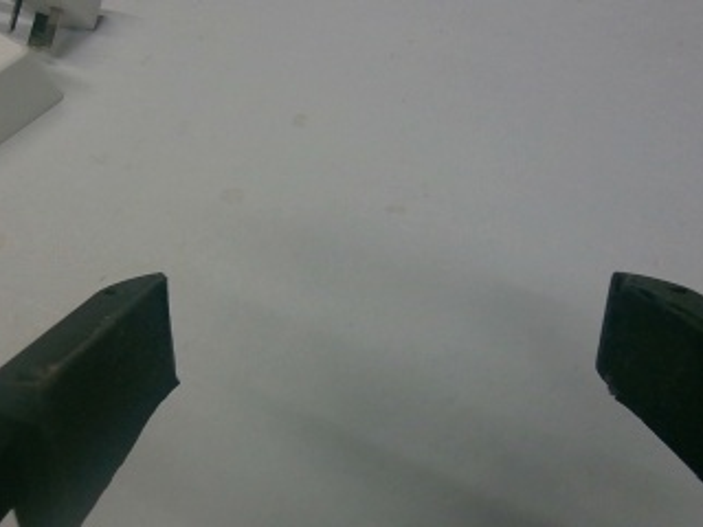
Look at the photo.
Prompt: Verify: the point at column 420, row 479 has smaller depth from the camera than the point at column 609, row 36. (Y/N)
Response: Y

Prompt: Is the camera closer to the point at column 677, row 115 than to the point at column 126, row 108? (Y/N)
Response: Y

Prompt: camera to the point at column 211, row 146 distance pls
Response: About 187 mm

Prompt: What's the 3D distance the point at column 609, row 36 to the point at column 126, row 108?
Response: About 209 mm

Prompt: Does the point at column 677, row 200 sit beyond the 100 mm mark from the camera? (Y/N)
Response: Y

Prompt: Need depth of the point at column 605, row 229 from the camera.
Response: About 151 mm

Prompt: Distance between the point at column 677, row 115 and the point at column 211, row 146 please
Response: About 174 mm

